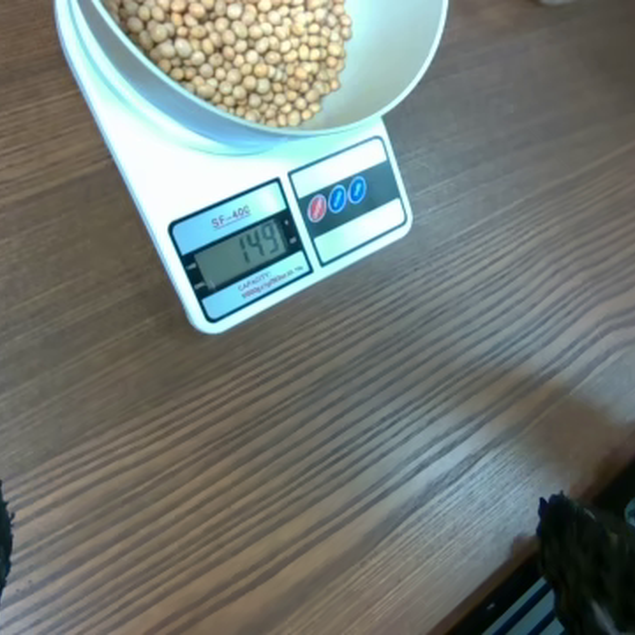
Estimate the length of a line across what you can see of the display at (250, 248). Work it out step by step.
True span ~ 4.7 cm
Edge pixels: (203, 273), (280, 234)
Apparent span = sqrt((280 - 203)**2 + (273 - 234)**2) = 86 px
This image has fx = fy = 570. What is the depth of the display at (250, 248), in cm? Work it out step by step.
Distance from the camera = focal length * true span / apparent span = 570 * 4.7 / 86 = 31.2 cm
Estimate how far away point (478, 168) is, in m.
0.392
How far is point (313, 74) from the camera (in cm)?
27.9
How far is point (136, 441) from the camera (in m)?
0.293
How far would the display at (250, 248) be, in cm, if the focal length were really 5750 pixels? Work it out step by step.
Distance from the camera = focal length * true span / apparent span = 5750 * 4.7 / 86 = 314.2 cm
